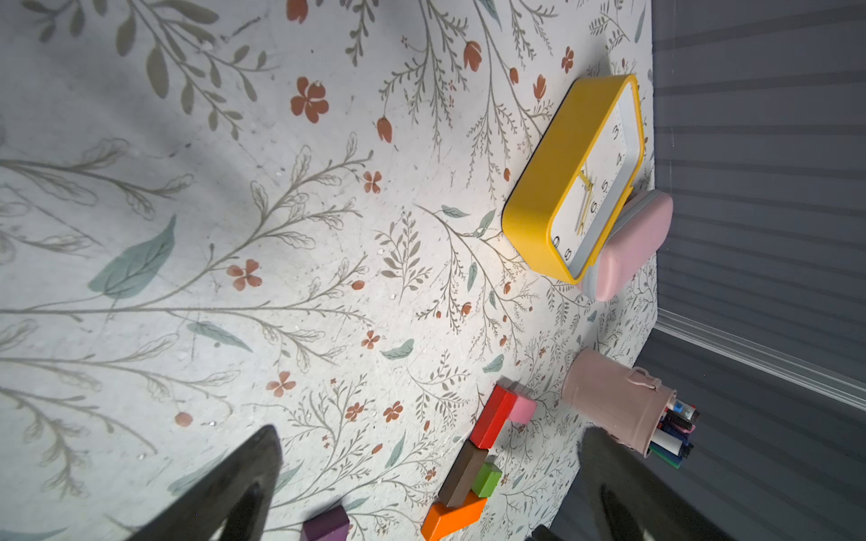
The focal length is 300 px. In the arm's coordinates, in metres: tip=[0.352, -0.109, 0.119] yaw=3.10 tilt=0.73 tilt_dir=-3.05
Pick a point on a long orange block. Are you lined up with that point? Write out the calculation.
Long orange block: at (446, 521)
Going straight down, the gripper lands at: (311, 316)
Error right in the image ≈ 0.093 m
Error up in the image ≈ -0.252 m
Image right, in the arm's axes = (cos(yaw), sin(yaw)) = (cos(3.10), sin(3.10)) = (-0.999, 0.042)
Image up, in the arm's axes = (-sin(yaw), cos(yaw)) = (-0.042, -0.999)
Move = error right · image right + error up · image up = 0.093 · (-0.999, 0.042) + (-0.252) · (-0.042, -0.999) = (-0.082, 0.256) m
Target = tip + move = (0.352, -0.109) + (-0.082, 0.256) = (0.270, 0.147) m
Distance to move = √((-0.082)² + 0.256²) = 0.269 m
Lined up (within 0.02 m)? 0.269 ≥ 0.02, so no
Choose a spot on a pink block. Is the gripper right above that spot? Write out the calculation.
Pink block: at (524, 406)
Going straight down, the gripper lands at: (311, 316)
Error right in the image ≈ 0.205 m
Error up in the image ≈ -0.179 m
Image right, in the arm's axes = (cos(yaw), sin(yaw)) = (cos(3.10), sin(3.10)) = (-0.999, 0.042)
Image up, in the arm's axes = (-sin(yaw), cos(yaw)) = (-0.042, -0.999)
Move = error right · image right + error up · image up = 0.205 · (-0.999, 0.042) + (-0.179) · (-0.042, -0.999) = (-0.197, 0.187) m
Target = tip + move = (0.352, -0.109) + (-0.197, 0.187) = (0.155, 0.078) m
Distance to move = √((-0.197)² + 0.187²) = 0.272 m
Lined up (within 0.02 m)? 0.272 ≥ 0.02, so no
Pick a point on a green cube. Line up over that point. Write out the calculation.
Green cube: at (488, 478)
Going straight down, the gripper lands at: (311, 316)
Error right in the image ≈ 0.153 m
Error up in the image ≈ -0.245 m
Image right, in the arm's axes = (cos(yaw), sin(yaw)) = (cos(3.10), sin(3.10)) = (-0.999, 0.042)
Image up, in the arm's axes = (-sin(yaw), cos(yaw)) = (-0.042, -0.999)
Move = error right · image right + error up · image up = 0.153 · (-0.999, 0.042) + (-0.245) · (-0.042, -0.999) = (-0.143, 0.251) m
Target = tip + move = (0.352, -0.109) + (-0.143, 0.251) = (0.209, 0.142) m
Distance to move = √((-0.143)² + 0.251²) = 0.289 m
Already lined up (within 0.02 m)? 0.289 ≥ 0.02, so no
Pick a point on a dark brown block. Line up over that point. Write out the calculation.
Dark brown block: at (461, 476)
Going straight down, the gripper lands at: (311, 316)
Error right in the image ≈ 0.111 m
Error up in the image ≈ -0.207 m
Image right, in the arm's axes = (cos(yaw), sin(yaw)) = (cos(3.10), sin(3.10)) = (-0.999, 0.042)
Image up, in the arm's axes = (-sin(yaw), cos(yaw)) = (-0.042, -0.999)
Move = error right · image right + error up · image up = 0.111 · (-0.999, 0.042) + (-0.207) · (-0.042, -0.999) = (-0.102, 0.211) m
Target = tip + move = (0.352, -0.109) + (-0.102, 0.211) = (0.250, 0.102) m
Distance to move = √((-0.102)² + 0.211²) = 0.234 m
Already lined up (within 0.02 m)? 0.234 ≥ 0.02, so no
